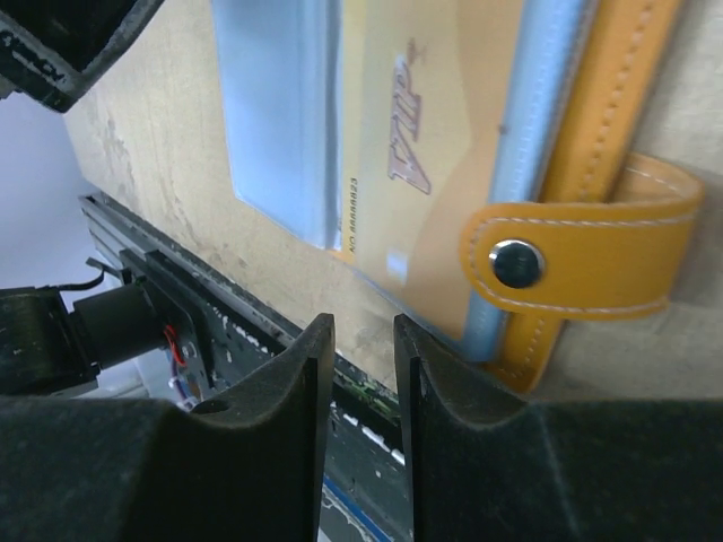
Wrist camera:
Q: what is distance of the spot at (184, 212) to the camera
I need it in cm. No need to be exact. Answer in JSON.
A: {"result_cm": 29}
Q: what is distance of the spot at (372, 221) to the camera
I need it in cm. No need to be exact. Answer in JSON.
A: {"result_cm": 13}
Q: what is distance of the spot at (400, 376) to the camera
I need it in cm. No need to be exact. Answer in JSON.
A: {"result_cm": 14}
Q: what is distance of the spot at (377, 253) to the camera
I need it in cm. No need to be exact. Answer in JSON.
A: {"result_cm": 13}
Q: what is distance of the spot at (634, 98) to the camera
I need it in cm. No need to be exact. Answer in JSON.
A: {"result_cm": 7}
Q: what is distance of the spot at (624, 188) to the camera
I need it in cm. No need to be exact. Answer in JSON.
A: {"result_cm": 8}
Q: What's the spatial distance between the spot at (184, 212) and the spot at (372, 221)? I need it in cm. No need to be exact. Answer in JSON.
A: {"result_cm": 21}
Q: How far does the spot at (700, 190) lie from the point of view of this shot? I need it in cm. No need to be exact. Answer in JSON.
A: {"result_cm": 7}
